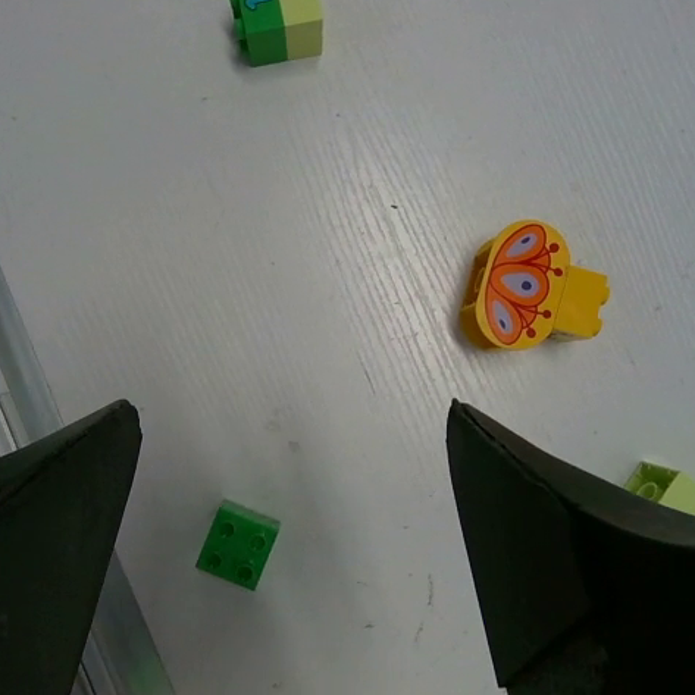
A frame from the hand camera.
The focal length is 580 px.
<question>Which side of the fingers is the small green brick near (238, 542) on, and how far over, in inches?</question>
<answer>Probably 1.2 in left.</answer>
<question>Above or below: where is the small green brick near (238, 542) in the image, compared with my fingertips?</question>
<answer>In the image, the small green brick near (238, 542) is below the fingertips.</answer>
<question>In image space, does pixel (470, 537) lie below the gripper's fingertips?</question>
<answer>Yes.</answer>
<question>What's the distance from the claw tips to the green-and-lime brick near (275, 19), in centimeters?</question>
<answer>It measures 21.8 cm.</answer>
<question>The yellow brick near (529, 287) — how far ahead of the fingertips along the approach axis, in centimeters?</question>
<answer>Roughly 11.4 cm ahead of the tips.</answer>
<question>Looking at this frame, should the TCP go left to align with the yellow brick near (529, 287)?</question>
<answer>No</answer>
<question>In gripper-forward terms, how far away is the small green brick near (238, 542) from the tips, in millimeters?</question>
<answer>22 mm or so.</answer>
